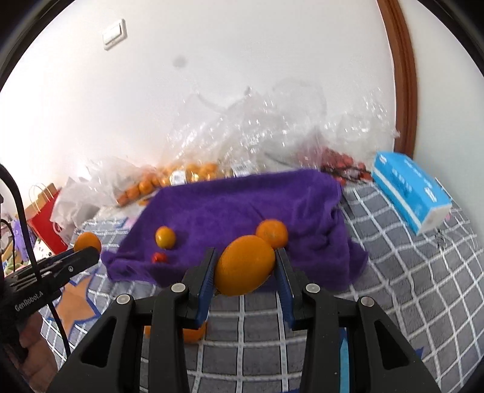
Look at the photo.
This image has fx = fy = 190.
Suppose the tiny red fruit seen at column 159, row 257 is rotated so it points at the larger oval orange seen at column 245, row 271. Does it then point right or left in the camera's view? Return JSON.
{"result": "right"}

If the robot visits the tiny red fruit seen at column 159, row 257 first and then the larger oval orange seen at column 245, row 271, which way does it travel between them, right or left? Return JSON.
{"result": "right"}

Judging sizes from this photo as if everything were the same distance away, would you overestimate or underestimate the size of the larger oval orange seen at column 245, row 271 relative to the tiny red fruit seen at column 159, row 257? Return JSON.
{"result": "overestimate"}

